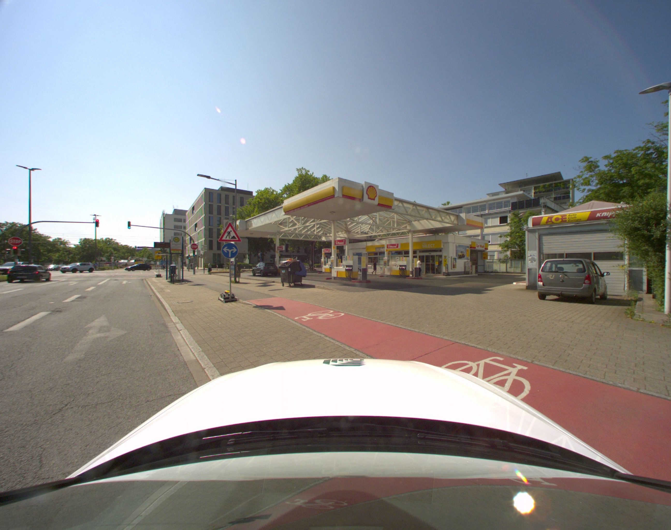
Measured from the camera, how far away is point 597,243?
11.9 metres

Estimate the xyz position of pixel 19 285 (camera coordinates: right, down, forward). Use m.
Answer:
(-23.39, 1.59, 18.28)

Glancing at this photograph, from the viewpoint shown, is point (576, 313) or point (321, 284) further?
point (321, 284)

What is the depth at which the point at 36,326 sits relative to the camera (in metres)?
6.22

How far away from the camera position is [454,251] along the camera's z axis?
26722 mm

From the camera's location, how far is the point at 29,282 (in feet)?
68.2

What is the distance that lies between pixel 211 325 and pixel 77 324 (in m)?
3.58

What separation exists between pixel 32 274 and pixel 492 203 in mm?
56770

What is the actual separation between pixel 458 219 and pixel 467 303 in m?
18.1

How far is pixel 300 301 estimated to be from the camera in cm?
934

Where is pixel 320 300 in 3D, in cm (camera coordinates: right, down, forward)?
(-75, 136, 930)

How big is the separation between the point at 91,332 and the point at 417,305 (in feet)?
27.4

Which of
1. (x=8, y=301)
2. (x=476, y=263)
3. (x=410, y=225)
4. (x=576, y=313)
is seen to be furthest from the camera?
(x=476, y=263)

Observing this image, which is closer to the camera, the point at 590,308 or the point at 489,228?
the point at 590,308

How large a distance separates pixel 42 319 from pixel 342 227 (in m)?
30.0

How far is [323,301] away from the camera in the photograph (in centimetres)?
909

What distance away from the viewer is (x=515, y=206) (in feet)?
120

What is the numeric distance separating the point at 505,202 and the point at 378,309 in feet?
149

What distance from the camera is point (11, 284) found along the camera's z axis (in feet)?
62.0

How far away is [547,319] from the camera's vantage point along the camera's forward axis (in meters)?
5.86

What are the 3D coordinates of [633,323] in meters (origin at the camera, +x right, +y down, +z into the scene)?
(6.32, 1.28, 5.40)

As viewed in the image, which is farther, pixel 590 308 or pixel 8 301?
pixel 8 301

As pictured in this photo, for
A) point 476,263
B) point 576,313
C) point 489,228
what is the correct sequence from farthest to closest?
point 489,228
point 476,263
point 576,313
